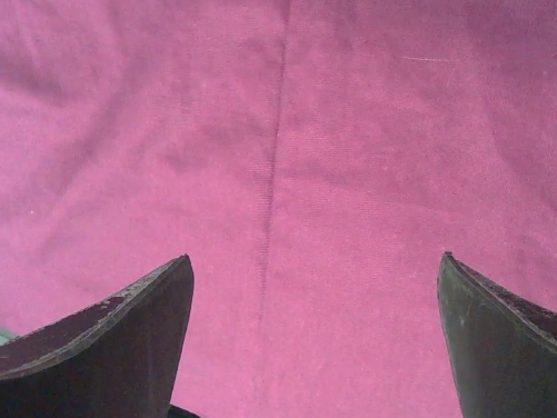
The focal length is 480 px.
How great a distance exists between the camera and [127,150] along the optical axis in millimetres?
315

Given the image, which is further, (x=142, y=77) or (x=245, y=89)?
(x=142, y=77)

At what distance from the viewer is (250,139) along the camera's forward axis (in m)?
0.271

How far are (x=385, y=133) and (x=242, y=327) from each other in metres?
0.160

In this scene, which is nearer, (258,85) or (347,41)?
(347,41)

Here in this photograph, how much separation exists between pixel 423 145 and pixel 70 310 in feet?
1.015

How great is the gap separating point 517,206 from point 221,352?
21.5 centimetres

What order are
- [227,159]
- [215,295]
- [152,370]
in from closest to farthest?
[152,370] < [227,159] < [215,295]

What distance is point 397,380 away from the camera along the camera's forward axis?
0.274m

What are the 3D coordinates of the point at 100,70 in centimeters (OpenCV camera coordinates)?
(-10.9, -8.5, 30.5)

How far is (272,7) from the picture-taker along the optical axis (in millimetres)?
242

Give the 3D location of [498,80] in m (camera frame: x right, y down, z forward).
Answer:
(0.097, -0.057, 0.203)

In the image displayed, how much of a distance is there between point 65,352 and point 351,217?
19.2 centimetres

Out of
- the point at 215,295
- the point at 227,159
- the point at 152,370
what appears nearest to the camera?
the point at 152,370

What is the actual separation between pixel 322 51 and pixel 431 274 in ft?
0.414

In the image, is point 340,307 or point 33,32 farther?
point 33,32

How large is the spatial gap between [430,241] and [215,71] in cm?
14.8

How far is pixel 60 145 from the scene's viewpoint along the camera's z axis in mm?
341

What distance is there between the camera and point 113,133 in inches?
12.43

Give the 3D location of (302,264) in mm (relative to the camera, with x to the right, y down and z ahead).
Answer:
(15, 32, 280)

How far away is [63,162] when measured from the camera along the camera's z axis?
345mm

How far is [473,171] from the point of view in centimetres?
22.0

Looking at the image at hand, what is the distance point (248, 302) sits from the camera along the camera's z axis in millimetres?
308
